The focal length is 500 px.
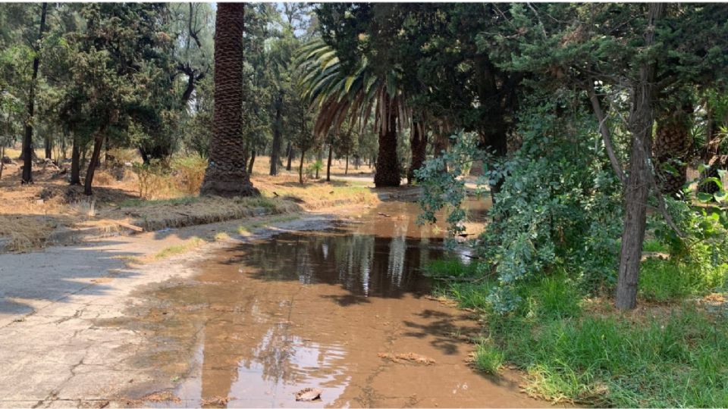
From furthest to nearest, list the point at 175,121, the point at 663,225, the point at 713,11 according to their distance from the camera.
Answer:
the point at 175,121, the point at 663,225, the point at 713,11

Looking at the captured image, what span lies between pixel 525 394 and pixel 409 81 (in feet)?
24.3

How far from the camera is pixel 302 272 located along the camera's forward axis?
8242 mm

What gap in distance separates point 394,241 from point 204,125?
52.8 ft

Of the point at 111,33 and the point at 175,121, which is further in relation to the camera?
the point at 175,121

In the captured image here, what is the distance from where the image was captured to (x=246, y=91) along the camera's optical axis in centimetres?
2748

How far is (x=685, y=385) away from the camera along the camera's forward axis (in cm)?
400

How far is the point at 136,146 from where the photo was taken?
62.5 feet

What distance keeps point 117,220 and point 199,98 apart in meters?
20.1

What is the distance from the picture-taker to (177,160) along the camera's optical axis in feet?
63.2

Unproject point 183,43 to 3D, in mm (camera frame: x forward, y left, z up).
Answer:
(32219, 11540, 10282)

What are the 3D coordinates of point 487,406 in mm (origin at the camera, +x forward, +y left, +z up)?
(3920, -963, -1569)

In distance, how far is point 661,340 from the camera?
457 cm

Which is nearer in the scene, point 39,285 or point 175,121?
point 39,285

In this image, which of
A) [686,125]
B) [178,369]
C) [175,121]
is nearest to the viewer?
[178,369]

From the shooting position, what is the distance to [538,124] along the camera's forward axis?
6.93 metres

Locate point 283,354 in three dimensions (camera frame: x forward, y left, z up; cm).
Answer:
(465, 74, -138)

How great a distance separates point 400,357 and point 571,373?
1.49 metres

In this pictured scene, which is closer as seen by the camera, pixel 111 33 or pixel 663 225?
pixel 663 225

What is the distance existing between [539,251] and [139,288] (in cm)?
496

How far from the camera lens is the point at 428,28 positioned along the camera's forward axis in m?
9.98

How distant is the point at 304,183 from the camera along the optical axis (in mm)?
26938

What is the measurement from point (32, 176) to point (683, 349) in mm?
26627
